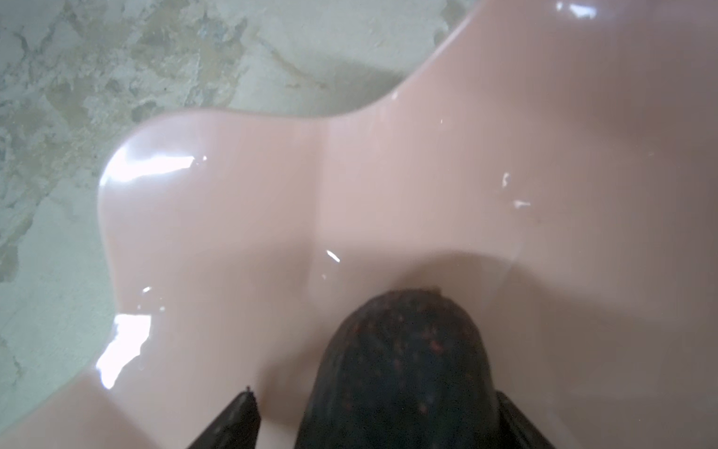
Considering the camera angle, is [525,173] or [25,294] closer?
[525,173]

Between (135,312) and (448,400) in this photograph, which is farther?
(135,312)

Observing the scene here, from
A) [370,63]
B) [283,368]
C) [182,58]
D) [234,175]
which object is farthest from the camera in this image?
[182,58]

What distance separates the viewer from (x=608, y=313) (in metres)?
0.080

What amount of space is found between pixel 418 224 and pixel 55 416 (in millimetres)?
108

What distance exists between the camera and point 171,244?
0.282 ft

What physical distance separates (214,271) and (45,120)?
177mm

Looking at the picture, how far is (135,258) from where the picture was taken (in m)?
0.084

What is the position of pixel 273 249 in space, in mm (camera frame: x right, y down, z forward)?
(-25, 7, 94)

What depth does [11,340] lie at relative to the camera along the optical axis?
0.166 metres

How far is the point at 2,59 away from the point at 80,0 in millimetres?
63

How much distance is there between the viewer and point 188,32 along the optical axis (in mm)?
168

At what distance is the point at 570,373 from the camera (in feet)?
0.286

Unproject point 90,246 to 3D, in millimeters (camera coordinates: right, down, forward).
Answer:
(-133, 11, 162)

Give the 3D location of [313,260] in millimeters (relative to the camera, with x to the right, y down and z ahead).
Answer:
(-14, 10, 96)

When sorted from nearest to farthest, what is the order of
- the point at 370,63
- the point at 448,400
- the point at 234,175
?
the point at 448,400
the point at 234,175
the point at 370,63

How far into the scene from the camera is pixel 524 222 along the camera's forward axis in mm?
81

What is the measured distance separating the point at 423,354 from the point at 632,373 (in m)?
0.064

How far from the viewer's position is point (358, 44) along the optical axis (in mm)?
141

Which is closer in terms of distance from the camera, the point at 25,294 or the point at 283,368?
the point at 283,368

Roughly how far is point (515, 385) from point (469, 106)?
0.254 ft

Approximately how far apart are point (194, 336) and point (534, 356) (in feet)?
0.331

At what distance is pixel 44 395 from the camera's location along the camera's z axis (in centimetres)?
15.5
